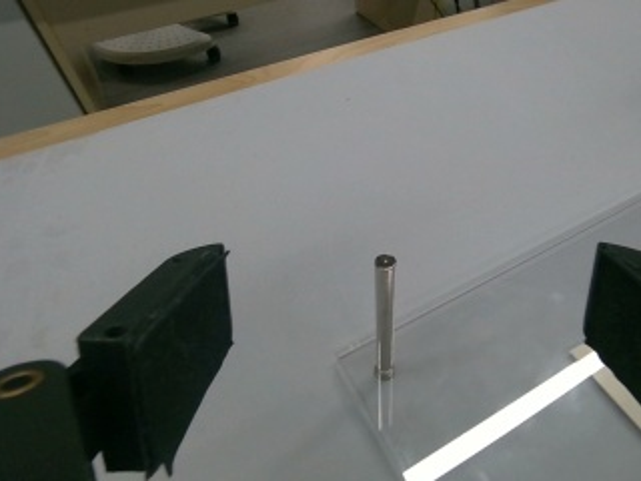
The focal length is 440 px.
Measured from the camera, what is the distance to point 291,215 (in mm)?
239

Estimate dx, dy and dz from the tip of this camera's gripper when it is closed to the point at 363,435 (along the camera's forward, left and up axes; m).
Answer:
(0.044, 0.004, -0.063)

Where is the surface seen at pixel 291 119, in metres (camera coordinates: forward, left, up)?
(0.302, 0.019, 0.083)

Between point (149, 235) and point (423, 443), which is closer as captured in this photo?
point (423, 443)

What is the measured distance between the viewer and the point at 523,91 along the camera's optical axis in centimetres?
29.8

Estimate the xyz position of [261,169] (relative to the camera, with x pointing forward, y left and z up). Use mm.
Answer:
(268, 35, 43)

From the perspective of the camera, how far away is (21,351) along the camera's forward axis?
0.658 feet

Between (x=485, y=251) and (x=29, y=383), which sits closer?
(x=29, y=383)

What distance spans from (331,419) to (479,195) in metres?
0.14

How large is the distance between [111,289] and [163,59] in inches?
62.95

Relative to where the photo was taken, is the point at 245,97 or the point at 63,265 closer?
the point at 63,265

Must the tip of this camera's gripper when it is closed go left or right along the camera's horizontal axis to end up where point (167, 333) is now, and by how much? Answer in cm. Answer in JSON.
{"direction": "left", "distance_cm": 4.5}

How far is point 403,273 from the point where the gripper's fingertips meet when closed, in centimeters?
9.3

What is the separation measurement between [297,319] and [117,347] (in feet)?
0.43

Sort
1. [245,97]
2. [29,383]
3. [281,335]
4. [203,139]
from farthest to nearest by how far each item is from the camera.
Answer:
1. [245,97]
2. [203,139]
3. [281,335]
4. [29,383]

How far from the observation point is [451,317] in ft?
0.60

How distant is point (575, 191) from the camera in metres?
0.23

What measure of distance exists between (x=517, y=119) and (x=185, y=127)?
22.5 centimetres

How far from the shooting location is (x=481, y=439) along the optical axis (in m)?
0.15

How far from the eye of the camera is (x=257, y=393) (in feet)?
0.57

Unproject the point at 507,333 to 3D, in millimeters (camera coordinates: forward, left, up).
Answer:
(175, -78, -39)

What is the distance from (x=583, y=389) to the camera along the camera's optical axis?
15.5 cm

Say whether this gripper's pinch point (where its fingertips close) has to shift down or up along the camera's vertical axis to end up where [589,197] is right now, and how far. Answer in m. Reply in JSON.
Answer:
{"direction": "up", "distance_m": 0.031}

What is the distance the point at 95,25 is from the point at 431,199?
121.1cm

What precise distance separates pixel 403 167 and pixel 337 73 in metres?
0.13

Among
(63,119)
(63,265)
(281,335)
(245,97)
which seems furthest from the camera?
(63,119)

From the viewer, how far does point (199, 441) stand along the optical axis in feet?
0.54
